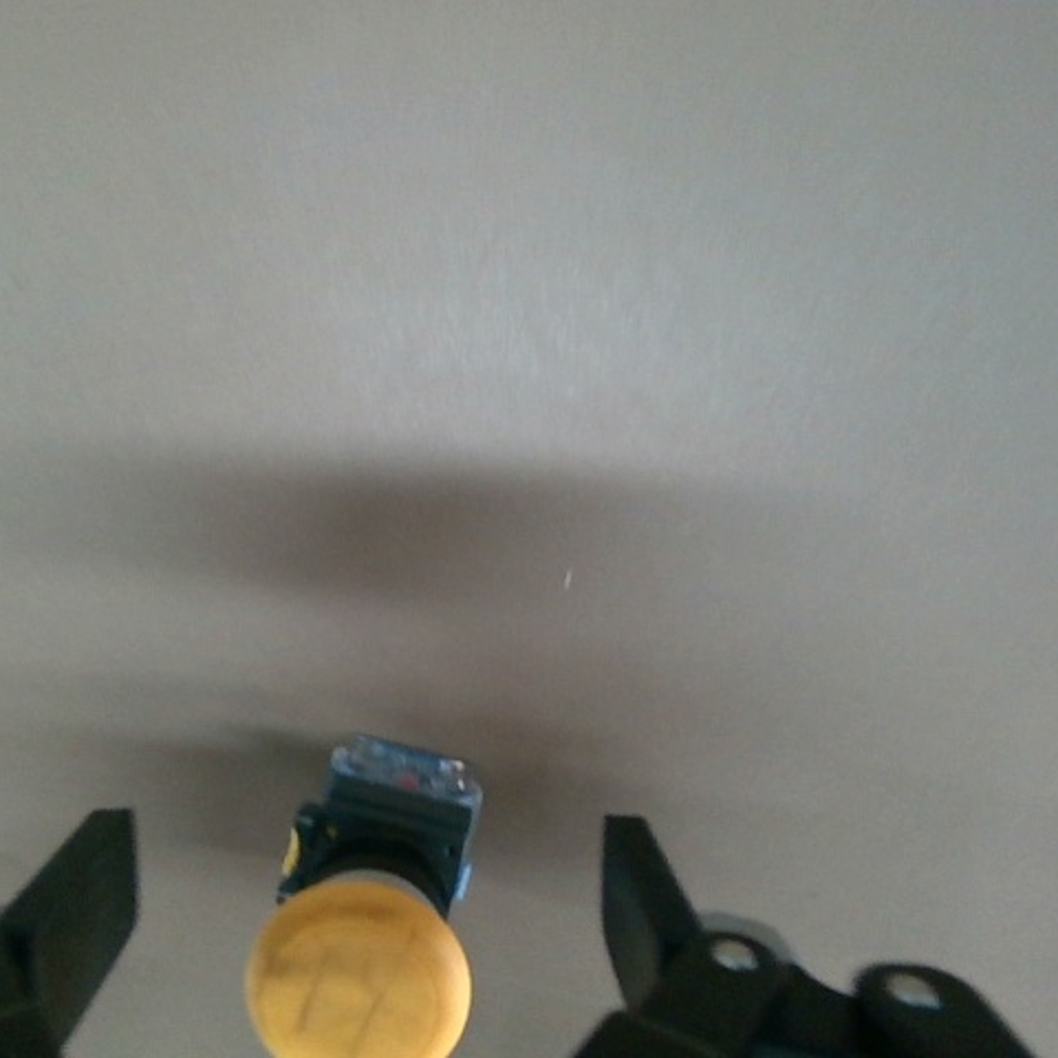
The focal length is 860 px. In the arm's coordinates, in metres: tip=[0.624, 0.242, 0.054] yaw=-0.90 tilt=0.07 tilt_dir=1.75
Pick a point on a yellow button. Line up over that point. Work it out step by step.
Yellow button: pixel (373, 933)
Spot straight below the gripper: (377, 842)
Gap right in the image ≈ 0.001 m
Gap up in the image ≈ -0.006 m
Image right, in the arm's axes = (cos(yaw), sin(yaw)) = (cos(-0.90), sin(-0.90)) = (0.622, -0.783)
Image up, in the arm's axes = (-sin(yaw), cos(yaw)) = (0.783, 0.622)
Move = gap right × image right + gap up × image up = 0.001 × (0.622, -0.783) + (-0.006) × (0.783, 0.622) = (-0.004, -0.005) m
New position = tip + move = (0.624, 0.242) + (-0.004, -0.005) = (0.620, 0.237) m
Length of the move = √((-0.004)² + (-0.005)²) = 0.006 m
Lined up before the move (within 0.02 m)? 0.006 < 0.02, so yes
